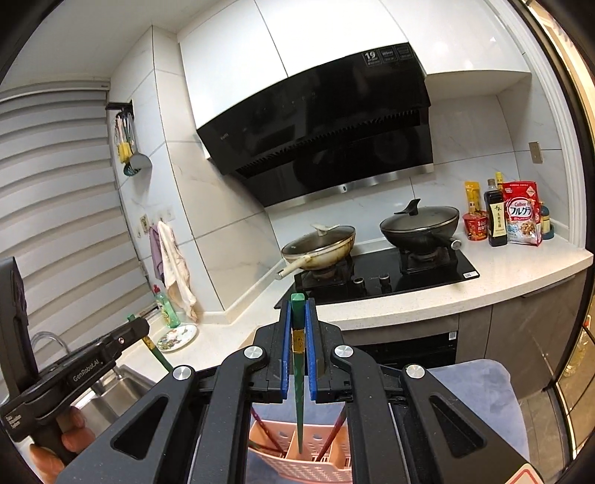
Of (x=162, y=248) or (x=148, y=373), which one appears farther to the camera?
(x=162, y=248)

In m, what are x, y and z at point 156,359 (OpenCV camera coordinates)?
(-0.556, 0.423, 0.697)

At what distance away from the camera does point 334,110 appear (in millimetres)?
683

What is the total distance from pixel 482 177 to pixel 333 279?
91.6 centimetres

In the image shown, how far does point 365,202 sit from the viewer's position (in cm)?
109.8

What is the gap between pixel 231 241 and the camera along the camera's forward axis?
974 mm

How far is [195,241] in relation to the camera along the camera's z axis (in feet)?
2.571

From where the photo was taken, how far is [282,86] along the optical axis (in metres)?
0.651

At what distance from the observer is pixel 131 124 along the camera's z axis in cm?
70.2

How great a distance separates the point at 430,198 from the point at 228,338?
1074 millimetres

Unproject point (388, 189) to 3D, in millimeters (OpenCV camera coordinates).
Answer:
(433, -295, 1037)

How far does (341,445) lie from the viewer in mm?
254

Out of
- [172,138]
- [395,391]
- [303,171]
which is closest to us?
[395,391]

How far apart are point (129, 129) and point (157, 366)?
975mm

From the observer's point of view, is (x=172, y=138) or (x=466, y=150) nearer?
(x=172, y=138)

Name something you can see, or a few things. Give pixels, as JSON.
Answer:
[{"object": "grey-blue cloth", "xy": [476, 402]}]

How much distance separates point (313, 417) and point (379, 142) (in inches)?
38.06

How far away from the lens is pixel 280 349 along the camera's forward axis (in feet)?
0.274
